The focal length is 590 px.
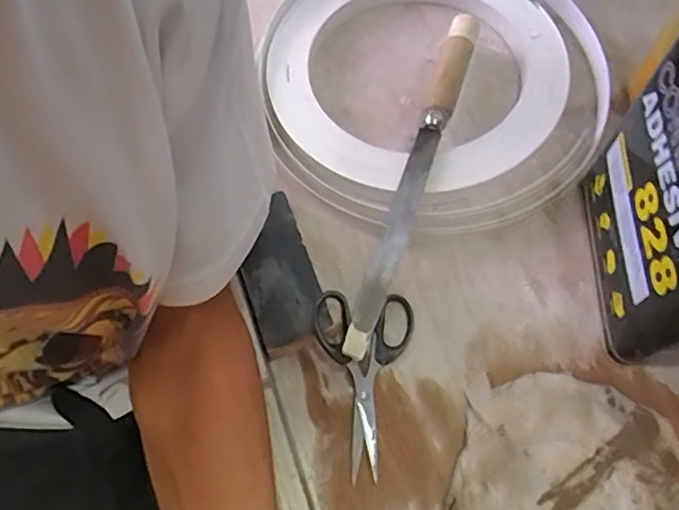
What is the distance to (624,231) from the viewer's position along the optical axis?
15.67 inches

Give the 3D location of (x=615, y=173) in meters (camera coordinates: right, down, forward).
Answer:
(0.200, -0.059, 0.415)

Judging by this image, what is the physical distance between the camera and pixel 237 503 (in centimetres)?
30.4

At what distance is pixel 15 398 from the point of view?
413 mm

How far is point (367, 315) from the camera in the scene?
1.413 ft

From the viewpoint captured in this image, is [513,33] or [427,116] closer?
[427,116]

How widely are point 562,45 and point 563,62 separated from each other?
0.058 ft

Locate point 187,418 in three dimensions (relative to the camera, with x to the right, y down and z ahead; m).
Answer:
(-0.082, 0.089, 0.327)

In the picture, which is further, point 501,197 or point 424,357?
point 501,197

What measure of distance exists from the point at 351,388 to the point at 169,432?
14.9 centimetres

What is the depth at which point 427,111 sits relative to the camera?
507 millimetres

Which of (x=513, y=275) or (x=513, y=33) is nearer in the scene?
(x=513, y=275)

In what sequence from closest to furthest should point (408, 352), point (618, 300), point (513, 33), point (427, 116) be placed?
1. point (618, 300)
2. point (408, 352)
3. point (427, 116)
4. point (513, 33)

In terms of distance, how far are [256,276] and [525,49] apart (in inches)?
12.98

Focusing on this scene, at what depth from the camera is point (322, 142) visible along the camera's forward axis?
49.6 cm

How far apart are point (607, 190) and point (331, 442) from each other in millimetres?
274

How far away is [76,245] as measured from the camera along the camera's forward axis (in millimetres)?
257

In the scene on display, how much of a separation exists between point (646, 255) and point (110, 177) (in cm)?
31.8

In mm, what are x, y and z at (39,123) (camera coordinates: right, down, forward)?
(-100, -44, 203)

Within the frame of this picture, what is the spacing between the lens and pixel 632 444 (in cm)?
39.9

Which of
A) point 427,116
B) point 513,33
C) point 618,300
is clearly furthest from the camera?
point 513,33

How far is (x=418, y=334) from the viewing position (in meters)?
0.450

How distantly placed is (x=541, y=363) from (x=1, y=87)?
38.1cm
